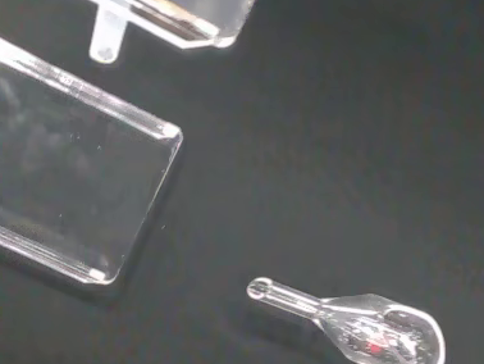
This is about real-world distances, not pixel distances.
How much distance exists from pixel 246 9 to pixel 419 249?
247 mm

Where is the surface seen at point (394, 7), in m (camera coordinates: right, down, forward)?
(0.100, -0.114, 0.513)

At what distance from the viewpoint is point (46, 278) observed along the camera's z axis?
14.44 inches

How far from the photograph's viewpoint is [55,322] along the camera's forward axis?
359 millimetres

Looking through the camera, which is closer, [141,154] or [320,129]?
[141,154]

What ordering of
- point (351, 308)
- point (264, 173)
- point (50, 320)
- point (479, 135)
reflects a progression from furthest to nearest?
point (479, 135)
point (264, 173)
point (351, 308)
point (50, 320)

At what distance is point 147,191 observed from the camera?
401mm

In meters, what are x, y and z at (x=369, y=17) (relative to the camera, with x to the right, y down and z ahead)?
(0.081, -0.105, 0.502)

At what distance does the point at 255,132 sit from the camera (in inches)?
17.24

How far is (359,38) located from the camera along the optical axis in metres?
0.492

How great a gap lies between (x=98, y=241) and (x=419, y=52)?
0.247 m

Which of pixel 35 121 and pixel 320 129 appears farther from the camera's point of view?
pixel 320 129

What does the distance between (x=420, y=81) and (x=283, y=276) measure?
16.9 cm

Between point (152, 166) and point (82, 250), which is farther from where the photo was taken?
point (152, 166)

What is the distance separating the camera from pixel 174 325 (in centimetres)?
37.6

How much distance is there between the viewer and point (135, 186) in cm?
40.0

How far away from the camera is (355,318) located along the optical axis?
1.298ft

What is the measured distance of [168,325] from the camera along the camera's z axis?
37.5 cm

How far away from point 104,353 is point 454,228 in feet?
0.705

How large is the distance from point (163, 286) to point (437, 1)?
0.281 m

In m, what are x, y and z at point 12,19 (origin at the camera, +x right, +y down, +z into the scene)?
(-0.121, -0.086, 0.420)

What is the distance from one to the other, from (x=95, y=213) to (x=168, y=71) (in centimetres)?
9.7

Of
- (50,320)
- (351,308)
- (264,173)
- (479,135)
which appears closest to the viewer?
(50,320)
